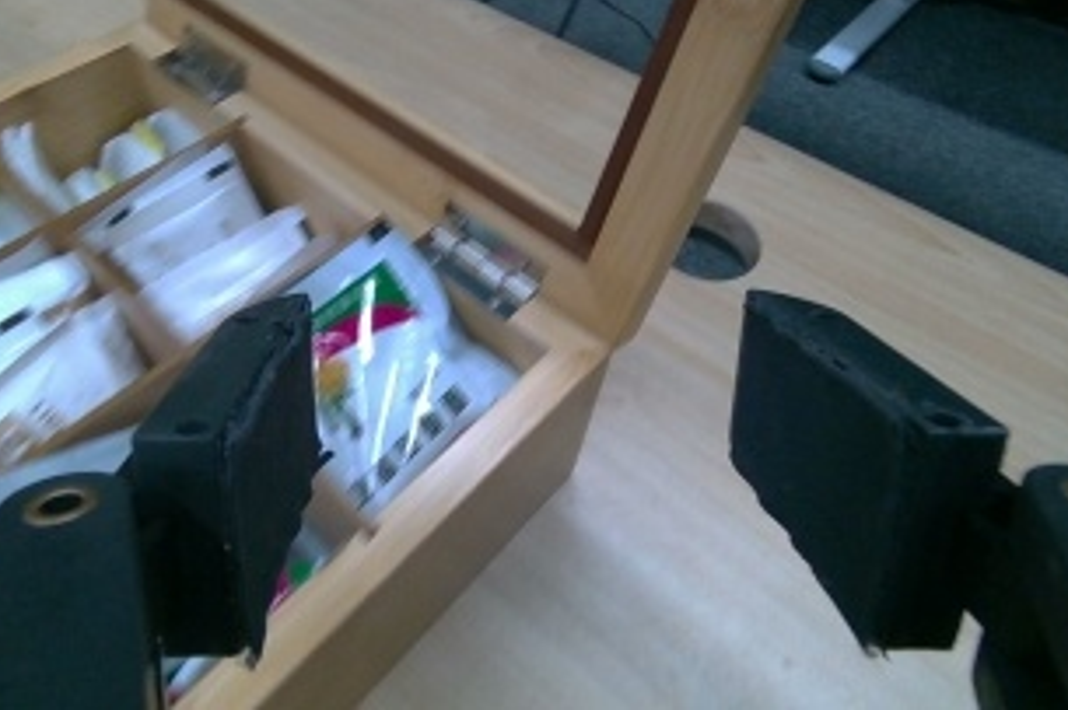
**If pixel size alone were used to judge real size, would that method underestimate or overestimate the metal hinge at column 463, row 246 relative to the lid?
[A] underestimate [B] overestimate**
B

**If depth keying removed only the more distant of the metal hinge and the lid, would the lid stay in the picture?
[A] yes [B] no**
B

